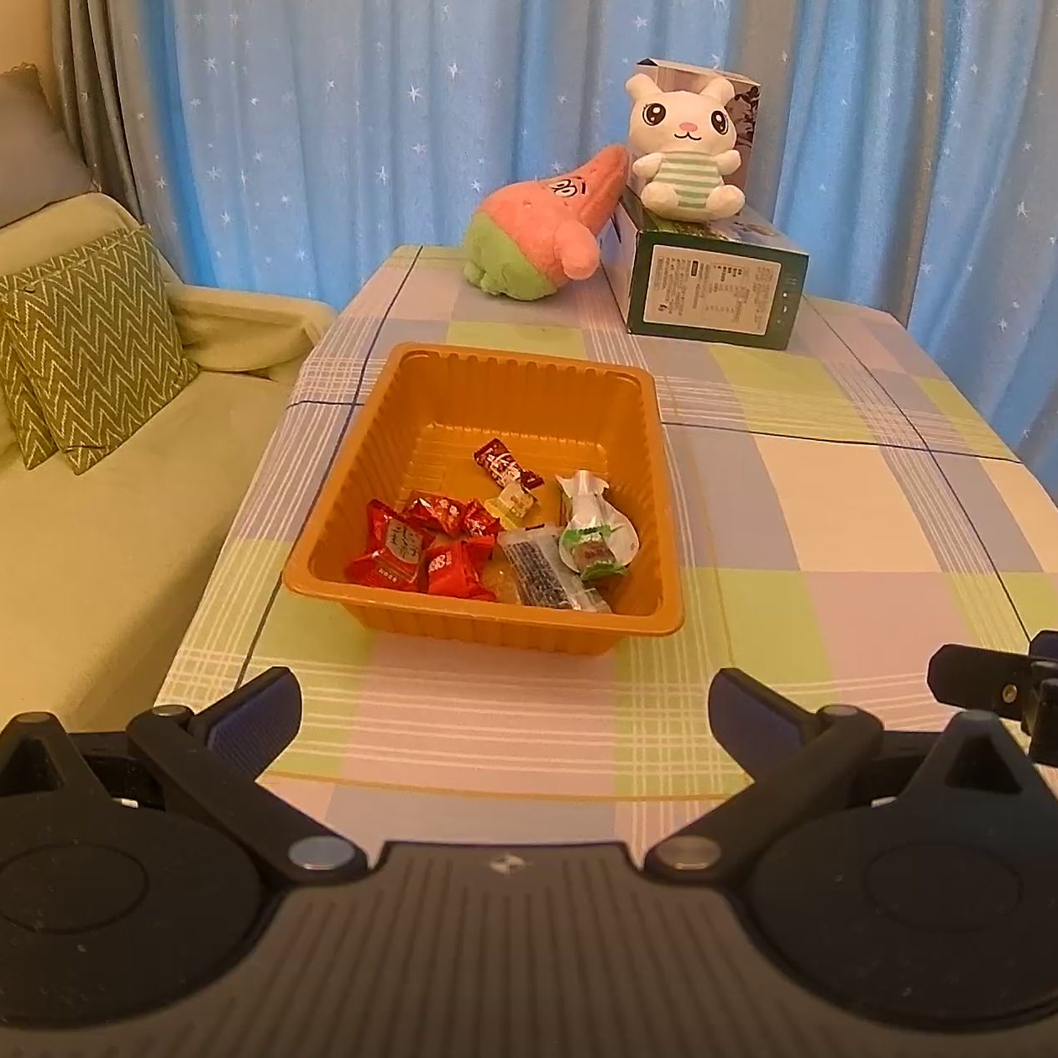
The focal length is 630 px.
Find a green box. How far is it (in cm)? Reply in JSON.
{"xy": [725, 280], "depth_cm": 63.5}
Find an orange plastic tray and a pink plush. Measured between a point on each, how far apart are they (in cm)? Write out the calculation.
Orange plastic tray: pixel (436, 405), depth ≈ 52.6 cm
Pink plush: pixel (533, 234), depth ≈ 67.0 cm
Gap in the image plane ≈ 24.8 cm
Depth gap = 67.0 − 52.6 = 14.4 cm
Straight-line distance = √(gap in the image plane² + depth gap²) = √(24.8² + 14.4²) = 28.7 cm
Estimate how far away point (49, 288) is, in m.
0.843
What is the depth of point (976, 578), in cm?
43.1
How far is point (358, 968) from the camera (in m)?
0.043
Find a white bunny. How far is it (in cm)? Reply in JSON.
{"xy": [683, 135], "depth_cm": 56.8}
